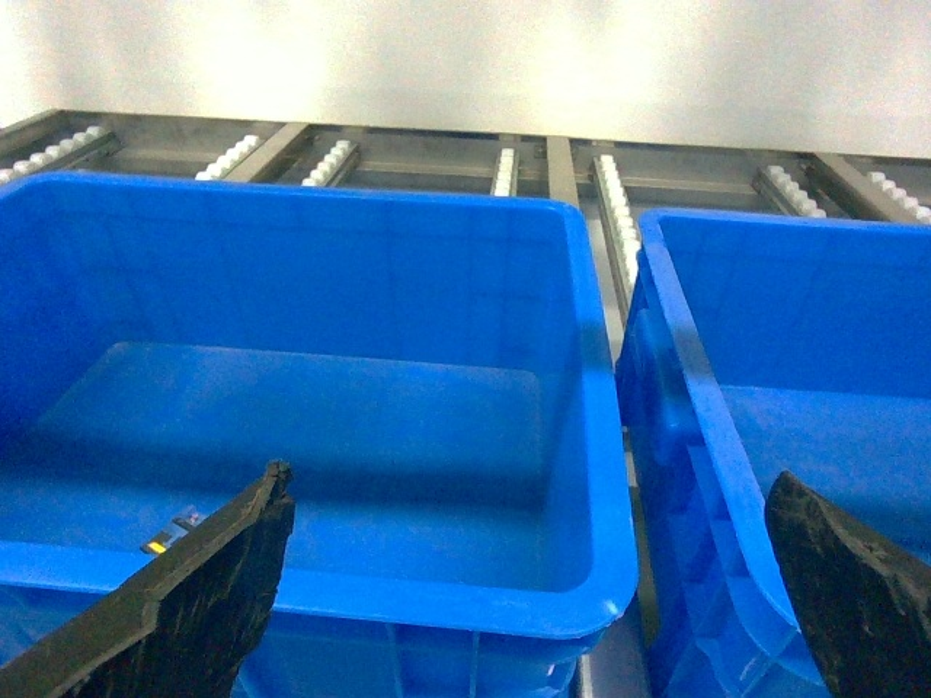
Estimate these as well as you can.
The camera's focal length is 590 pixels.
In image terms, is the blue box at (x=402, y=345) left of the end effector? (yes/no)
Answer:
Yes.
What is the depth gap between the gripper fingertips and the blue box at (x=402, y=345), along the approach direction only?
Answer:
0.374 m.
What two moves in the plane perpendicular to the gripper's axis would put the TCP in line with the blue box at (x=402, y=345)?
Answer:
Left by 0.077 m, down by 0.173 m.
